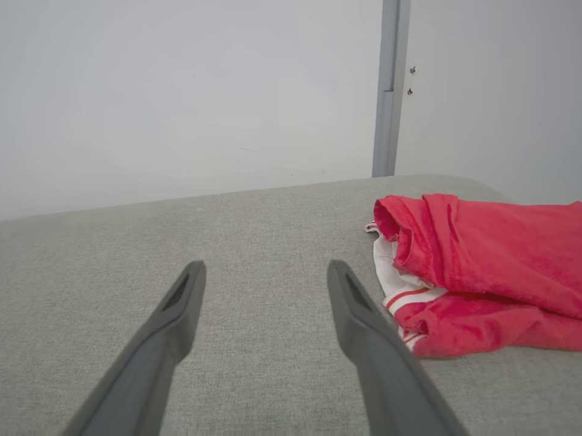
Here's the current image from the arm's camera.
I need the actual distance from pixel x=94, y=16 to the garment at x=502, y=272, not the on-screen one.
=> About 25.4 inches, straight-line.
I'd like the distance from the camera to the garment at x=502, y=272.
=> Looks like 8.5 inches.
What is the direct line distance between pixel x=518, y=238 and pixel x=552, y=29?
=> 23.9 inches or so.
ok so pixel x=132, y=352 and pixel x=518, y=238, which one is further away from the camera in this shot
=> Probably pixel x=518, y=238.
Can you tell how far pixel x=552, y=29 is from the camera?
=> Its depth is about 23.6 inches.
